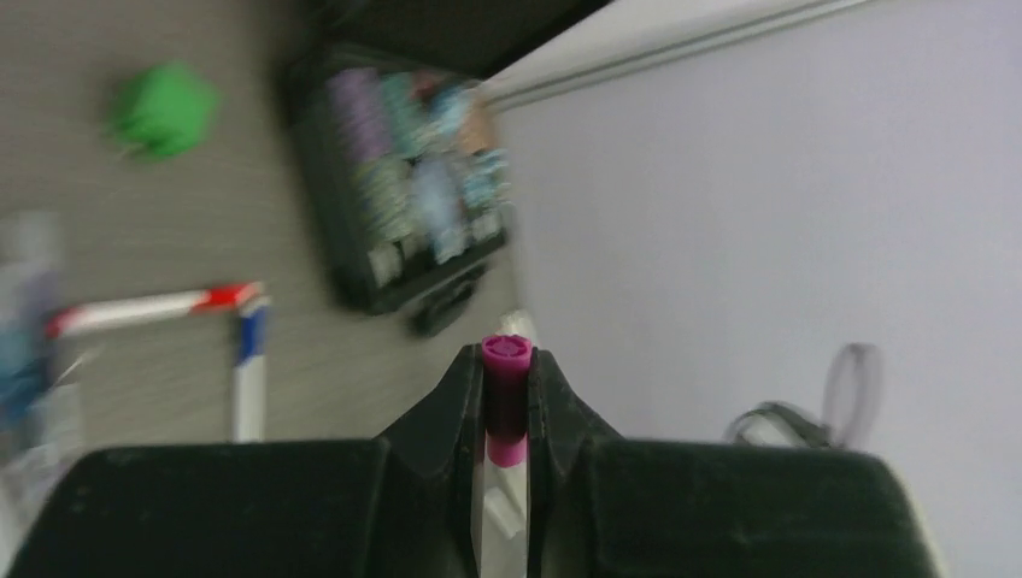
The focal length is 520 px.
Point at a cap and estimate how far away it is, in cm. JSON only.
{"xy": [506, 361], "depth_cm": 11.8}
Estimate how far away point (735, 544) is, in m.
0.030
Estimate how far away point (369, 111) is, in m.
0.416
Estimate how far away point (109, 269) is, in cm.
27.3
